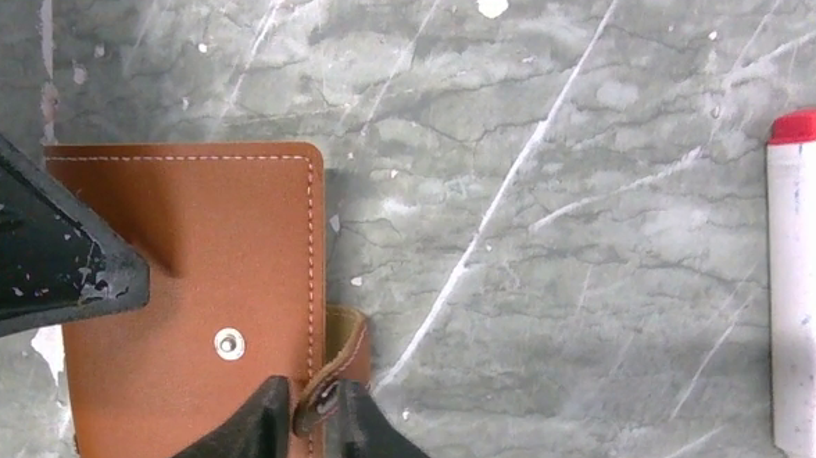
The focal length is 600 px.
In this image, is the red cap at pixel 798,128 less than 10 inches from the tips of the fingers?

yes

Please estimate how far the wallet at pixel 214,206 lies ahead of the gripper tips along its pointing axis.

Looks like 1.5 inches.

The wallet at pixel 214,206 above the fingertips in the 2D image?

Yes.

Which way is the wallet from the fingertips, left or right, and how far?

Roughly 1.0 inches left for the wallet.

